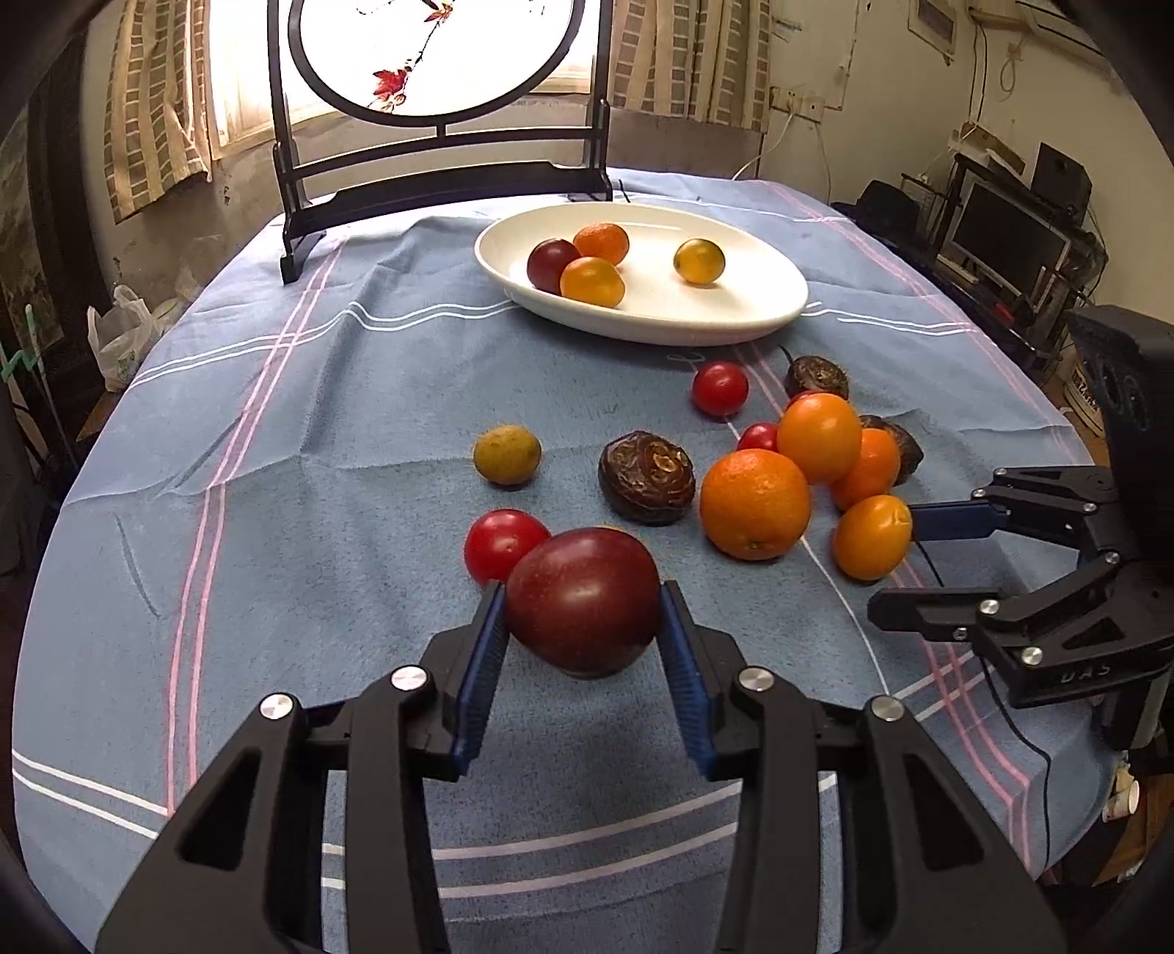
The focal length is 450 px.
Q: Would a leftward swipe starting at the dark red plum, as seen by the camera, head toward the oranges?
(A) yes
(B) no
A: B
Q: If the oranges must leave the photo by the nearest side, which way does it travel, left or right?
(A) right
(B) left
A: A
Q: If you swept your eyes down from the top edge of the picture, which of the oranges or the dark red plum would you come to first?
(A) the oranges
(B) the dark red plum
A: A
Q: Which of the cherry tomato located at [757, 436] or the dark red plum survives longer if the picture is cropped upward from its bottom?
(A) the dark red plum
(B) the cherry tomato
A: B
